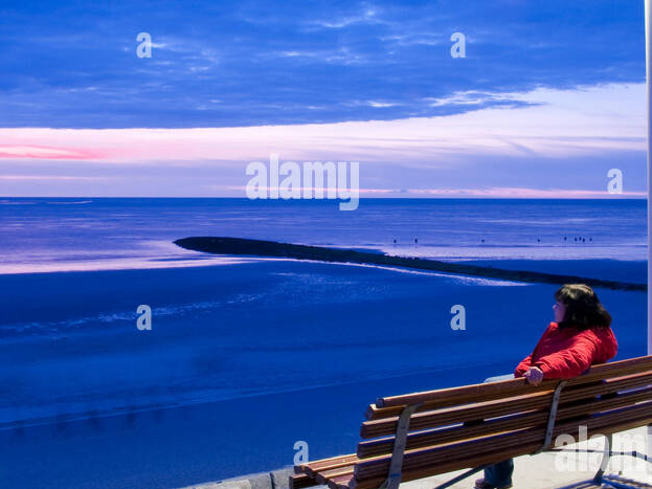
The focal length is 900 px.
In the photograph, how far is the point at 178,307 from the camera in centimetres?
2045

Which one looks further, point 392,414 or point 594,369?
point 594,369

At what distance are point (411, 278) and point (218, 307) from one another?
29.9 feet

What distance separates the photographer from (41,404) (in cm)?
1099

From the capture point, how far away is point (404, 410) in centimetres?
440

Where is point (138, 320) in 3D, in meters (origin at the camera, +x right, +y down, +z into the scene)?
(-3.84, 1.56, 18.24)

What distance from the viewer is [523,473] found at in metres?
6.38

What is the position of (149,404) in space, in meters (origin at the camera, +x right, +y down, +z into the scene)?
(-2.17, 1.96, 10.94)

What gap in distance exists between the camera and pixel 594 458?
687 cm

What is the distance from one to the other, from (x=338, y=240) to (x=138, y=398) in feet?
133

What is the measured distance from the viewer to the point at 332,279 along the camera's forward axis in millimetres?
27689

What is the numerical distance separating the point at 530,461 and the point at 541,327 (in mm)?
11361

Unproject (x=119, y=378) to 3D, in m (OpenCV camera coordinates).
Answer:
(-2.90, 1.88, 12.53)

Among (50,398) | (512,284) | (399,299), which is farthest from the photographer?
(512,284)

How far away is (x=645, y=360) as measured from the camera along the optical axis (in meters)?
5.54

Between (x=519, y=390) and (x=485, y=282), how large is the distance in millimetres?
22023

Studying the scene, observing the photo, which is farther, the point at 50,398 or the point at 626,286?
the point at 626,286

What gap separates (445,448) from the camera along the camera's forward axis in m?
4.69

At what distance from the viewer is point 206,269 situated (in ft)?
101

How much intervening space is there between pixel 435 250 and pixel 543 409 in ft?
122

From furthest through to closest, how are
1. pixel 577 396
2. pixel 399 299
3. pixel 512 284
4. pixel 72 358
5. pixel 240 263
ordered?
pixel 240 263
pixel 512 284
pixel 399 299
pixel 72 358
pixel 577 396

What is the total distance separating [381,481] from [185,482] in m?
3.78

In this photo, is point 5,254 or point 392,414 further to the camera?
point 5,254
